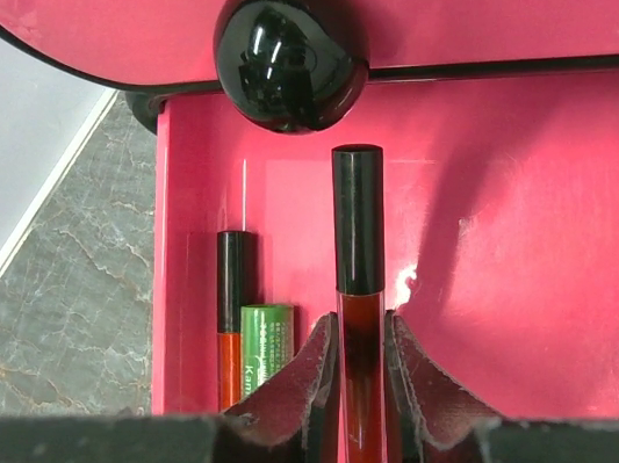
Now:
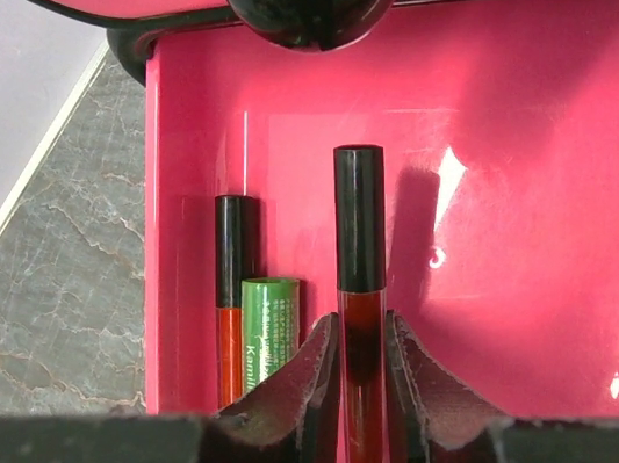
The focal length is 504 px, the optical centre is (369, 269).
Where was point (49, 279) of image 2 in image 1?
[58, 300]
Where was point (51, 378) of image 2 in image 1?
[58, 394]
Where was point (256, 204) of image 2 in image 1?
[254, 238]
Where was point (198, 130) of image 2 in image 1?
[203, 173]
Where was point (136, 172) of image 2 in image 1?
[142, 201]
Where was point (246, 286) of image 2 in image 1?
[245, 310]
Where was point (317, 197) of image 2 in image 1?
[308, 234]
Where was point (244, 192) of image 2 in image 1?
[243, 228]
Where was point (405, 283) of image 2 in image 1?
hidden
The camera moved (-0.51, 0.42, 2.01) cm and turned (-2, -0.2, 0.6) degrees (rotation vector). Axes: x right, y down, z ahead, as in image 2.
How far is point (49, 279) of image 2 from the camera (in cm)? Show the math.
Same point in image 1: (58, 300)
Lens distortion: small
Corrected for the turn = (58, 300) rotated by (2, 0.2, -0.6) degrees = (61, 286)
Disparity in x = 61 - 49 = 12 px
Pixels from centre = 61 - 369 = -308 px
Depth = (focal length × move right - pixels from centre × move ahead) / disparity = (504 × (-0.51) - (-308) × 2.01) / 12 = (-257.04 - (-619.08)) / 12 = 362.04 / 12 = 30.2 cm
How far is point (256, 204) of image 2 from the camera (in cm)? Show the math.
Same point in image 1: (254, 238)
Lens distortion: small
Corrected for the turn = (254, 238) rotated by (2, 0.2, -0.6) degrees = (255, 222)
Disparity in y = 222 - 204 = 18 px
Pixels from centre = 222 - 269 = -47 px
Depth = (focal length × move down - pixels from centre × move ahead) / disparity = (504 × 0.42 - (-47) × 2.01) / 18 = (211.68 - (-94.47)) / 18 = 306.15 / 18 = 17.0 cm
